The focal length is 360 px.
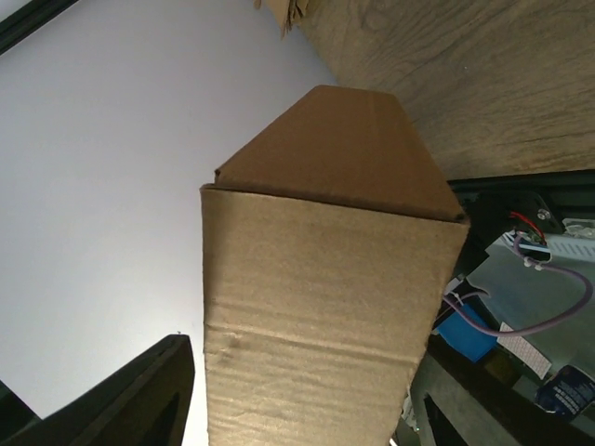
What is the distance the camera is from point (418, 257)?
0.068 meters

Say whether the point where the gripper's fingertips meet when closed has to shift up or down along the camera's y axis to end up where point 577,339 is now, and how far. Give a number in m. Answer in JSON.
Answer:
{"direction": "down", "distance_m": 0.163}

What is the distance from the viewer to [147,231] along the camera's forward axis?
0.770m

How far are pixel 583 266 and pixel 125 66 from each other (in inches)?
34.05

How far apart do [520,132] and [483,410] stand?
437mm

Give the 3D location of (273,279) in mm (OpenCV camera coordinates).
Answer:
(-4, 11, 74)

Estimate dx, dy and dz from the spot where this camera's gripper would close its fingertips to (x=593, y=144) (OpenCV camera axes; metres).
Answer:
(0.283, -0.110, 0.248)

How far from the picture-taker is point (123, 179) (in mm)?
754

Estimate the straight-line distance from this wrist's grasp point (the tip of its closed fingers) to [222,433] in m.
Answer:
0.034

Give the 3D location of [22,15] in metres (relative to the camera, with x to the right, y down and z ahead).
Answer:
(-0.516, -0.392, 0.680)

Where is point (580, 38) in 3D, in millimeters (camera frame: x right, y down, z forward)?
(230, -149, 290)

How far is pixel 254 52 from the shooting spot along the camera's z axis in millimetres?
770

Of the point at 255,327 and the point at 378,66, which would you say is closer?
the point at 255,327

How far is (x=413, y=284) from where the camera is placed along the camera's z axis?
71 mm

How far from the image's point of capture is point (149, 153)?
29.82 inches

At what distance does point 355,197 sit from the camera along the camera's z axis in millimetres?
68

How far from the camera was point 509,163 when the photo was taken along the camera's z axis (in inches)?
18.21

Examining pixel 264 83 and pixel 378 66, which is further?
pixel 264 83

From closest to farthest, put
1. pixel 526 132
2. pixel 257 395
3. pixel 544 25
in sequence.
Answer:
pixel 257 395 < pixel 544 25 < pixel 526 132

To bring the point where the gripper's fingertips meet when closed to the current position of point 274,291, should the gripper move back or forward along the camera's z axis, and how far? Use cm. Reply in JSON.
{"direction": "back", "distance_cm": 2.0}

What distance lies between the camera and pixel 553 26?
0.301 meters

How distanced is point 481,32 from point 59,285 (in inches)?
33.42

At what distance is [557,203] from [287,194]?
1.598 ft

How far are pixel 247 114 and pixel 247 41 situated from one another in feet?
0.505

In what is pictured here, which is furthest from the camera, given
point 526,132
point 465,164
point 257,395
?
point 465,164
